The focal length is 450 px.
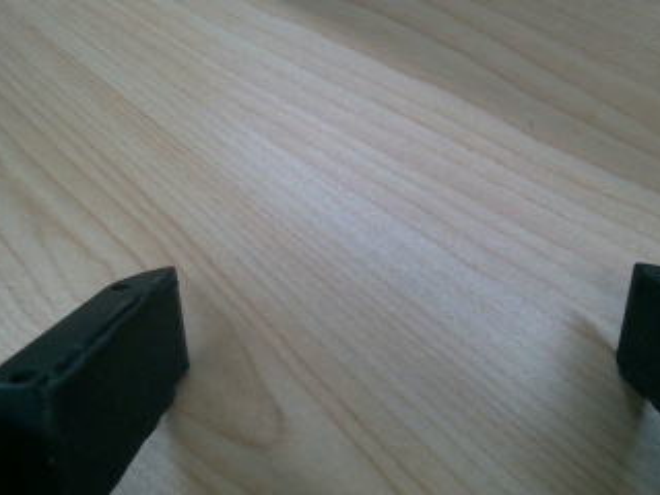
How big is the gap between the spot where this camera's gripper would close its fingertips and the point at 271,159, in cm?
4.7

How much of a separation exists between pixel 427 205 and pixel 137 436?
0.08m

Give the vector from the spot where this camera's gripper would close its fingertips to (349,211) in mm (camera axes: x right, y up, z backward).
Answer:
(-12, 16, -5)

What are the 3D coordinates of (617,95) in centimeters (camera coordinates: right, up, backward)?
(8.7, 4.6, -12.9)

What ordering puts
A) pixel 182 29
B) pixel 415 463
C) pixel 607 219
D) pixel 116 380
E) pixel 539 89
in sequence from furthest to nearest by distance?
pixel 182 29 → pixel 539 89 → pixel 607 219 → pixel 415 463 → pixel 116 380

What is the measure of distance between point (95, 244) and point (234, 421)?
58 mm

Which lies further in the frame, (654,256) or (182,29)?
(182,29)

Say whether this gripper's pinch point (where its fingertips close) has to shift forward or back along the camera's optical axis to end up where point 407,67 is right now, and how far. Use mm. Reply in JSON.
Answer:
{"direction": "forward", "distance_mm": 27}

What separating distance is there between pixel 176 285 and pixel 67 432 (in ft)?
0.10

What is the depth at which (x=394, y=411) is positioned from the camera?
95 mm

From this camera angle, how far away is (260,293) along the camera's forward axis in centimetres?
10.9

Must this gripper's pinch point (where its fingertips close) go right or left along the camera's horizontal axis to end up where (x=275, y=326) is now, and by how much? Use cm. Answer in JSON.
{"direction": "left", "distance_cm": 2.9}

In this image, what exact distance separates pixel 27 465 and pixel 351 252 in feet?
0.24

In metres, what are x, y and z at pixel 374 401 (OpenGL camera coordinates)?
(0.010, -0.033, -0.096)

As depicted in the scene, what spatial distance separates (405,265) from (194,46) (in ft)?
0.33

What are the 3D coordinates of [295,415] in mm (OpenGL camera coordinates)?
(-7, -36, -96)

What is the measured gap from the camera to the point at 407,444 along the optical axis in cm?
9.1

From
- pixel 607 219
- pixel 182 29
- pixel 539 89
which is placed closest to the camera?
pixel 607 219

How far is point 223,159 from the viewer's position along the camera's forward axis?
127 mm

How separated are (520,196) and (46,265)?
0.12 metres

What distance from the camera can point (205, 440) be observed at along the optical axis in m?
0.10

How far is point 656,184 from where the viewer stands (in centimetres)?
11.4

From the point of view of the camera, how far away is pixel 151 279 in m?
0.08

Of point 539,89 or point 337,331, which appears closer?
point 337,331

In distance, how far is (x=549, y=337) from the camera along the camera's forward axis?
99 mm

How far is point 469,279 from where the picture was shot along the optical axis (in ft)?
0.35
